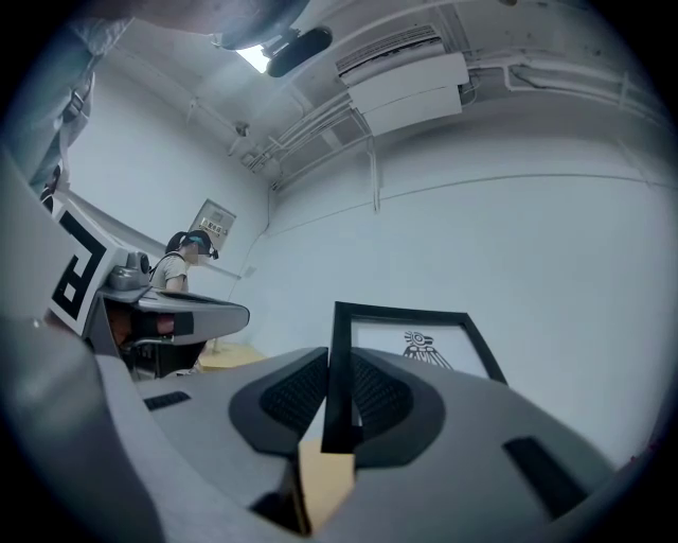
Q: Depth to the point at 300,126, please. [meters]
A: 1.255 m
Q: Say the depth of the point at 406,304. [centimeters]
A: 72.8 cm
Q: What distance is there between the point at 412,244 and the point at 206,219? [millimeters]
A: 1989 mm
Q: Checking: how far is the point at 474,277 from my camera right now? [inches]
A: 23.0 in
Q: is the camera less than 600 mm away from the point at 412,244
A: no
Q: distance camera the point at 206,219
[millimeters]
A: 1394 mm
